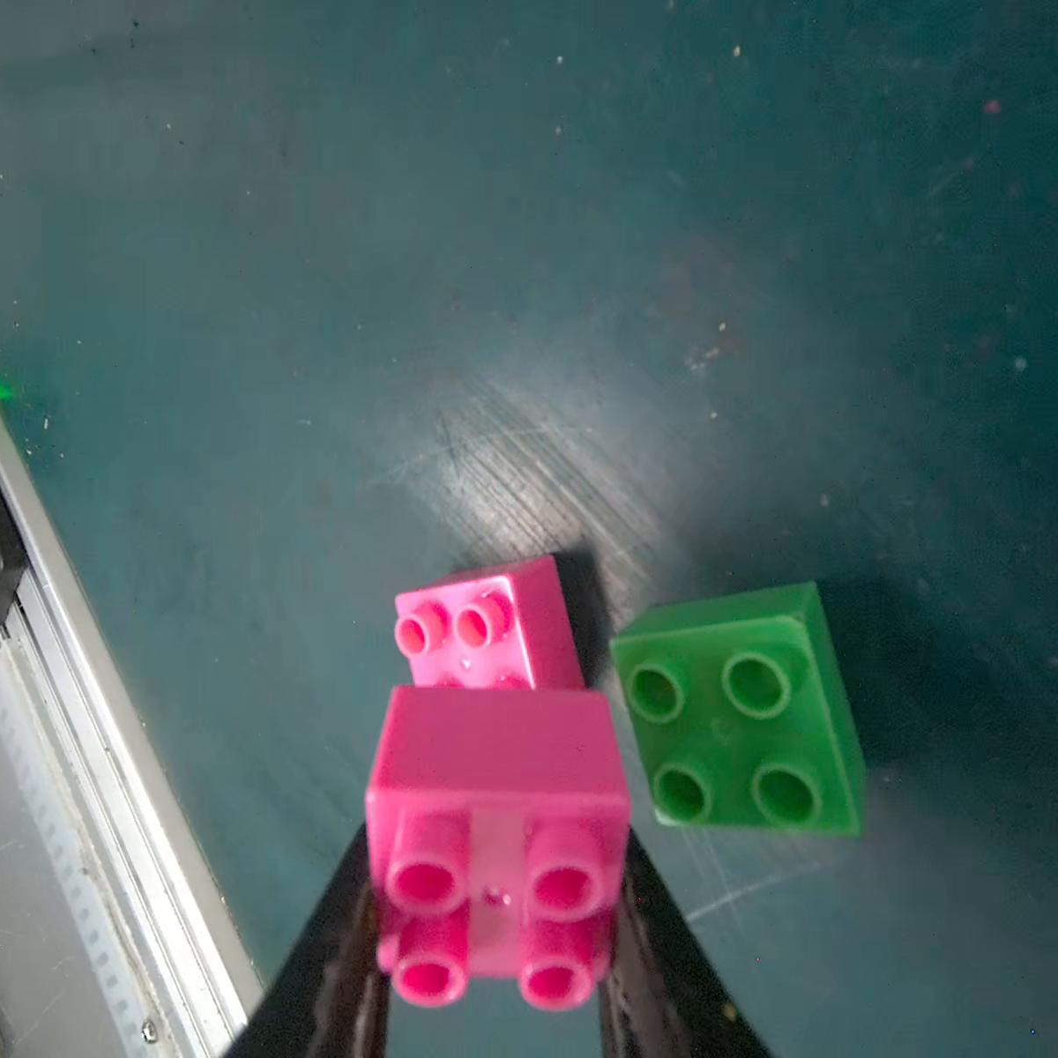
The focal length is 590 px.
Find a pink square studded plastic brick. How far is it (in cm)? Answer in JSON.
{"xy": [485, 626], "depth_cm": 12.1}
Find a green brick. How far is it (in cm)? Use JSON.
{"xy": [726, 666], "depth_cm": 9.2}
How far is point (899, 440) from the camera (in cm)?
9.7
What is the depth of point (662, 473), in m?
0.117
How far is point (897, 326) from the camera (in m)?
0.095
